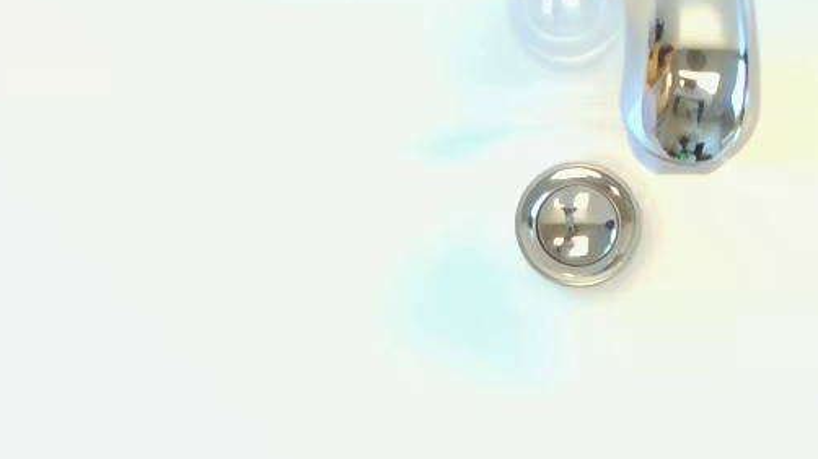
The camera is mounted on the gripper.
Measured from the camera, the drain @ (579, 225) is 48.9 centimeters away.
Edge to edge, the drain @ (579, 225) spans 6.1 centimeters.
